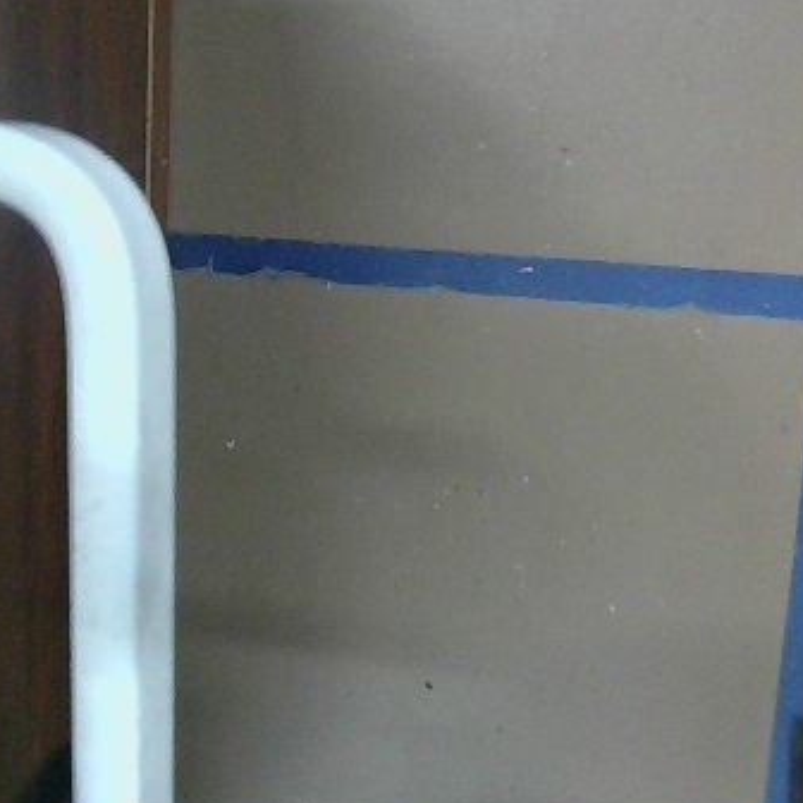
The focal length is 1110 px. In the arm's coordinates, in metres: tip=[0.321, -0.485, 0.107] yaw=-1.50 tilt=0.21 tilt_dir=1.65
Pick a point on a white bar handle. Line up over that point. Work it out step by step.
White bar handle: at (106, 483)
Spot straight below the gripper: (510, 533)
Offset right in the image ≈ -0.029 m
Offset up in the image ≈ 0.048 m
Image right, in the arm's axes = (cos(yaw), sin(yaw)) = (cos(-1.50), sin(-1.50)) = (0.071, -0.997)
Image up, in the arm's axes = (-sin(yaw), cos(yaw)) = (0.997, 0.071)
Move = offset right * image right + offset up * image up = -0.029 * (0.071, -0.997) + 0.048 * (0.997, 0.071) = (0.046, 0.032) m
New position = tip + move = (0.321, -0.485) + (0.046, 0.032) = (0.367, -0.453) m
Distance to move = sqrt(0.046^2 + 0.032^2) = 0.056 m
Lined up before moving (within 0.02 m)? 0.056 >= 0.02, so no
